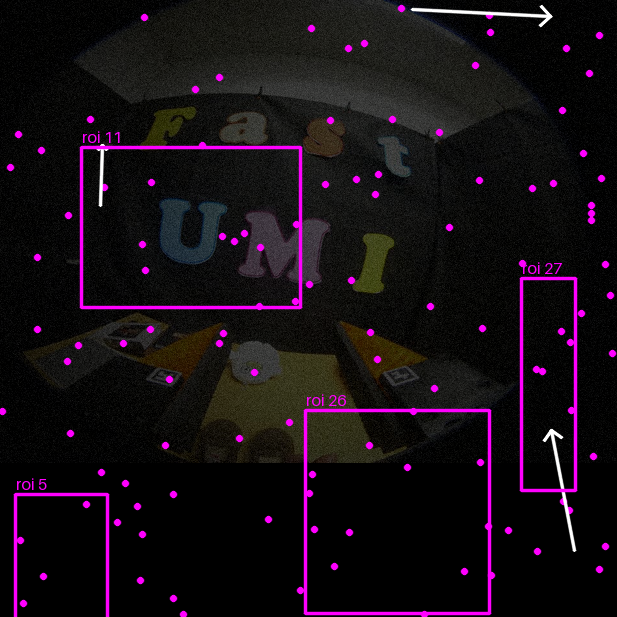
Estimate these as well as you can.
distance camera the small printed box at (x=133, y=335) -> 40.5 centimetres
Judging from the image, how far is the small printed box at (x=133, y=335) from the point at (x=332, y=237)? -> 89.9 centimetres
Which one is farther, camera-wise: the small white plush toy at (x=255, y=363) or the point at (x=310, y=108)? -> the point at (x=310, y=108)
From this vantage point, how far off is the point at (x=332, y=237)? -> 92.1 centimetres
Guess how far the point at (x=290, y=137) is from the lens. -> 94.4 centimetres
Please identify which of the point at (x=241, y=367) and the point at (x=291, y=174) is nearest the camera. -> the point at (x=241, y=367)
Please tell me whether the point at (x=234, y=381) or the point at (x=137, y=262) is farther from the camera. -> the point at (x=137, y=262)
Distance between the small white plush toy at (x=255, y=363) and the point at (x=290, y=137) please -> 107.1 centimetres
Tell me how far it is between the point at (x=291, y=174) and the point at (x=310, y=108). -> 51.0 centimetres
